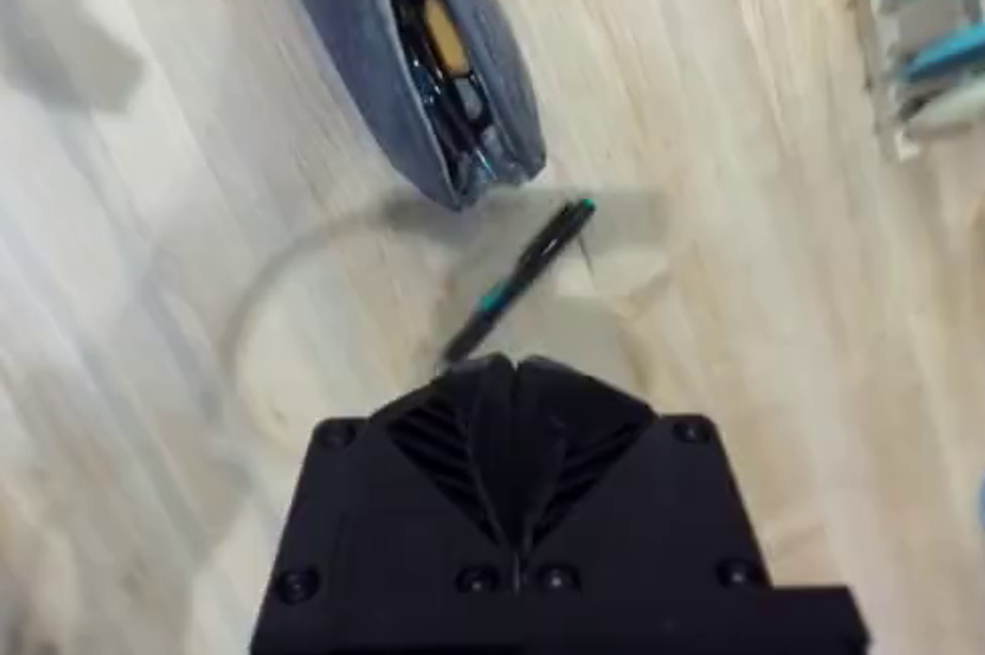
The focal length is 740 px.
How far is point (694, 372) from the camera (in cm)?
47.1
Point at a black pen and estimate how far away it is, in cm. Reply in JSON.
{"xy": [521, 286], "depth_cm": 44.1}
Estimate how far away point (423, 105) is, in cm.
38.5
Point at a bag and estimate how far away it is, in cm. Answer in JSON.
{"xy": [431, 65], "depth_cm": 39.2}
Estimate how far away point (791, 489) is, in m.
0.49
